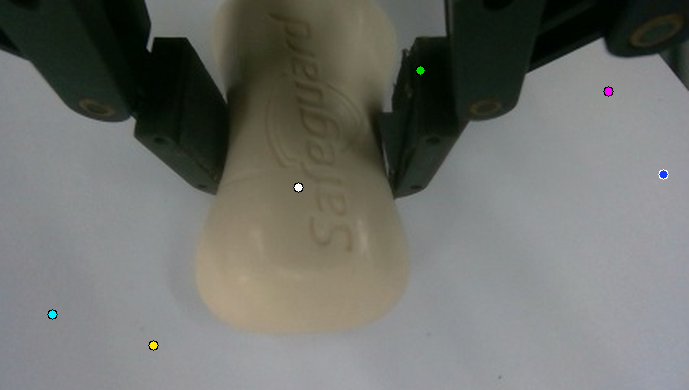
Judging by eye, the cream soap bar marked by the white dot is 7.7 cm from the camera.
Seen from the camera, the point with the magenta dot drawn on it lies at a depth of 13.9 cm.
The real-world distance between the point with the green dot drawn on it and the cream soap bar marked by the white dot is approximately 3.5 cm.
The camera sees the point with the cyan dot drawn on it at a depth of 9.8 cm.
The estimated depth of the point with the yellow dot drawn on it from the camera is 9.9 cm.
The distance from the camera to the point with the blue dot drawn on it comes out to 13.2 cm.
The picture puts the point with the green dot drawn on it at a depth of 7.1 cm.
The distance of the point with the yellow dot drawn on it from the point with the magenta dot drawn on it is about 18.3 cm.
